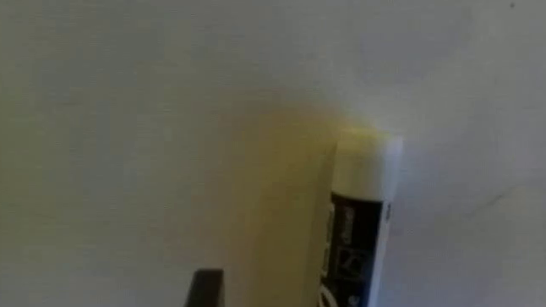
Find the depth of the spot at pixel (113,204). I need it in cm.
That's 18.9cm.
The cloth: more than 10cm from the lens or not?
This photo doesn't show any cloth.
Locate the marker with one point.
(351,278)
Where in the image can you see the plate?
I can't see the plate here.
